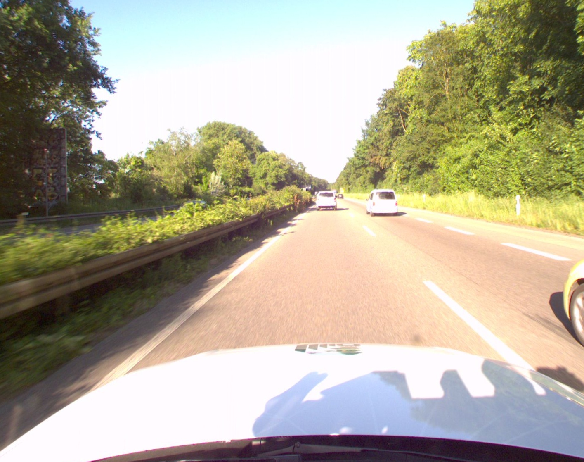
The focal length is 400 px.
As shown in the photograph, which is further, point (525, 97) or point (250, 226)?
point (525, 97)

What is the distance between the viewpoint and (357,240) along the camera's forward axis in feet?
42.4

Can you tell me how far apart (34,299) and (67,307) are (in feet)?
3.63

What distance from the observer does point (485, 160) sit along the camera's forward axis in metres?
25.9

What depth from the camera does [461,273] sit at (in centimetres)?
732

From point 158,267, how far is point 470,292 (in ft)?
17.8

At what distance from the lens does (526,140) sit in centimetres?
2380

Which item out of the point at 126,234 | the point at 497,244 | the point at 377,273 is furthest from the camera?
the point at 497,244

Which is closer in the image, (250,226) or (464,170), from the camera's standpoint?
(250,226)

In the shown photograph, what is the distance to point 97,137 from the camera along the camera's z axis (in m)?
38.7

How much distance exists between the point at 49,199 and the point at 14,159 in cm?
342

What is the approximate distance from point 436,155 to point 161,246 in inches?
1568

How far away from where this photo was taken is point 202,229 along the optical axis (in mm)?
9463

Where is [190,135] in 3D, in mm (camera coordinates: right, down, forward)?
(-15433, -14670, 62069)

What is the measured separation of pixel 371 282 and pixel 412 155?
1870 inches

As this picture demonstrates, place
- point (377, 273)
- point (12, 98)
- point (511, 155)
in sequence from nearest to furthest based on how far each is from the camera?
point (377, 273)
point (511, 155)
point (12, 98)

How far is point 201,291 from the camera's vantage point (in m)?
6.59

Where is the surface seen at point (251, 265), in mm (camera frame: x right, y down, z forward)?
(-849, 704, 8895)

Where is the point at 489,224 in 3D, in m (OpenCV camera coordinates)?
(9.14, -0.30, 17.88)

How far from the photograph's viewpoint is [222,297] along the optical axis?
6.19 metres

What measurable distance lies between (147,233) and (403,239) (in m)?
8.43

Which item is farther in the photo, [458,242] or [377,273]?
[458,242]

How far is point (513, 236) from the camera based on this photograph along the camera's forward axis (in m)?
13.2
